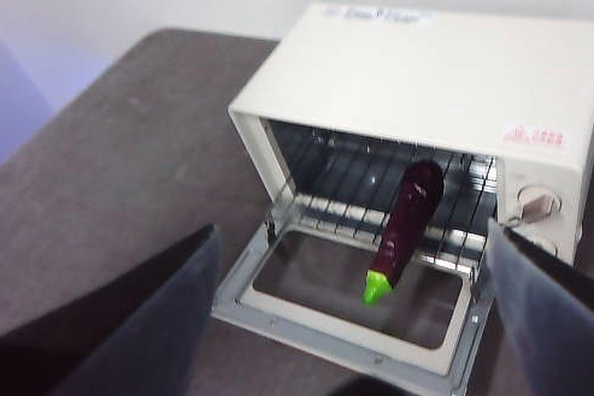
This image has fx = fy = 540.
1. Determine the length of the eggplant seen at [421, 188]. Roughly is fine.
148 millimeters
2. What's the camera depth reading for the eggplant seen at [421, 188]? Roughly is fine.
558 millimeters
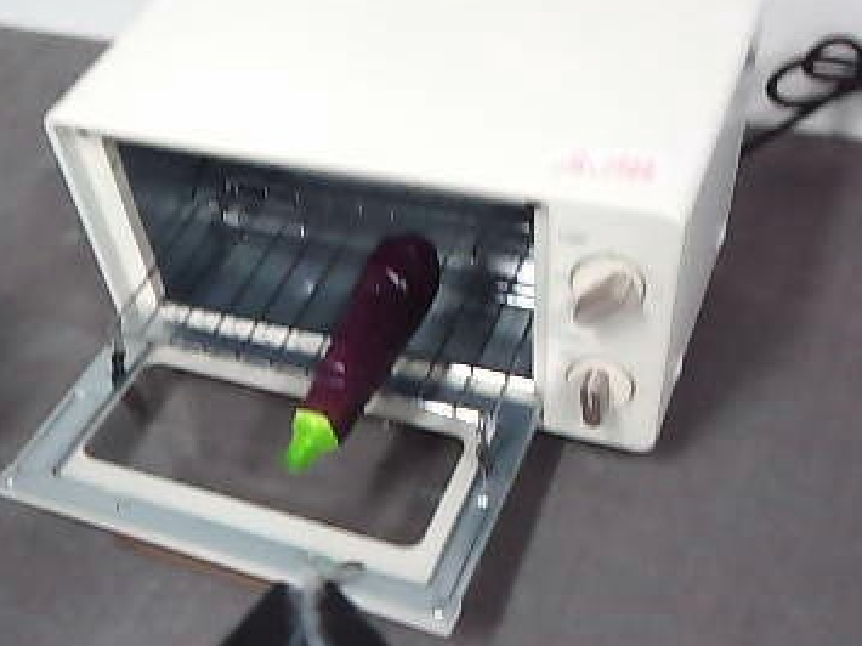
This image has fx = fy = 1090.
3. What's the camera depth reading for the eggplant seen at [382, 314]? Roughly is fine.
606 millimeters
